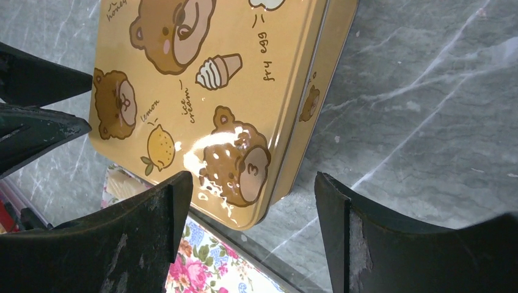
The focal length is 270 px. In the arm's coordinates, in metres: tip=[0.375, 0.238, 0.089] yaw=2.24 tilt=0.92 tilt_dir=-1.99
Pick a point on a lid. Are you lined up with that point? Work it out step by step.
Lid: pixel (198, 70)
Where the gripper would land if lowered straight down: (269, 173)
Gap right in the image ~ -0.050 m
Gap up in the image ~ 0.066 m
Image right, in the arm's axes = (cos(yaw), sin(yaw)) = (cos(2.24), sin(2.24)) = (-0.620, 0.784)
Image up, in the arm's axes = (-sin(yaw), cos(yaw)) = (-0.784, -0.620)
Move = gap right * image right + gap up * image up = -0.050 * (-0.620, 0.784) + 0.066 * (-0.784, -0.620) = (-0.021, -0.080) m
Target = tip + move = (0.375, 0.238) + (-0.021, -0.080) = (0.354, 0.158) m
Distance to move = sqrt((-0.021)**2 + (-0.080)**2) = 0.083 m
Lined up (within 0.02 m)? 0.083 >= 0.02, so no
